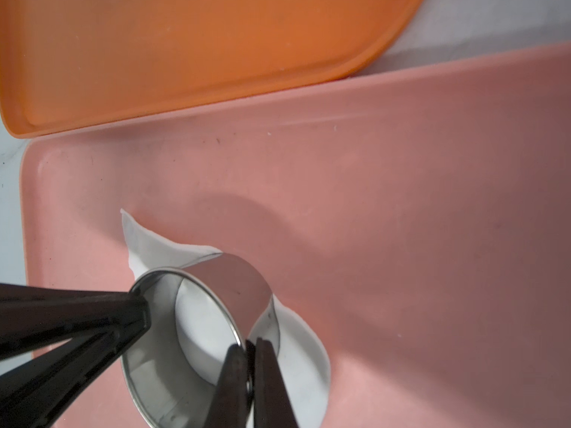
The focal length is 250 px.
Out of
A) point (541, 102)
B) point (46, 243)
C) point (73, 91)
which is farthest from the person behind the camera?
point (46, 243)

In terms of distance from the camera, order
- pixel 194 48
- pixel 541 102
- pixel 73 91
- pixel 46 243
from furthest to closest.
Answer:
pixel 46 243 → pixel 73 91 → pixel 194 48 → pixel 541 102

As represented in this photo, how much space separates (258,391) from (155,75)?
0.149 m

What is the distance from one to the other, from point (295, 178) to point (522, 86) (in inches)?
2.86

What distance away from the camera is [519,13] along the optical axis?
0.086 metres

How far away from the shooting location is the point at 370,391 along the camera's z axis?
0.366ft

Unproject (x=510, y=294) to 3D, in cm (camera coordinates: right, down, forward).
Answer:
(7.0, 2.4, 9.1)

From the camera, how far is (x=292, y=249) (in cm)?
11.3

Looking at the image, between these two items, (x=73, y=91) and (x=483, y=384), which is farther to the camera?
(x=73, y=91)

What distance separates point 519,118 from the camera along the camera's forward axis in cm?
8.6

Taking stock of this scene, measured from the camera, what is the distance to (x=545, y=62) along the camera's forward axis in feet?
0.262

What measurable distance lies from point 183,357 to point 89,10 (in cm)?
21.0

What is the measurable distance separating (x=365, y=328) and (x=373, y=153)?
0.065 m

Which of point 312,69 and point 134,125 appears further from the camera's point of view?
point 134,125

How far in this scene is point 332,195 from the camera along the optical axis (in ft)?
0.344

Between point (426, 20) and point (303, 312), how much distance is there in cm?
11.2

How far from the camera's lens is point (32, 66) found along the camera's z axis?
17.3 cm

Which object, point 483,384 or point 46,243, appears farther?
point 46,243

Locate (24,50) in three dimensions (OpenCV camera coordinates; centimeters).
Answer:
(-21.0, -12.4, 17.4)

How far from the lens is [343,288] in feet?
0.356

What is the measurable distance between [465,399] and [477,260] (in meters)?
0.048

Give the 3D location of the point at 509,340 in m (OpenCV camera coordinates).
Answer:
(0.071, 0.038, 0.092)

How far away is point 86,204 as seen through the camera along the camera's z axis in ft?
0.518
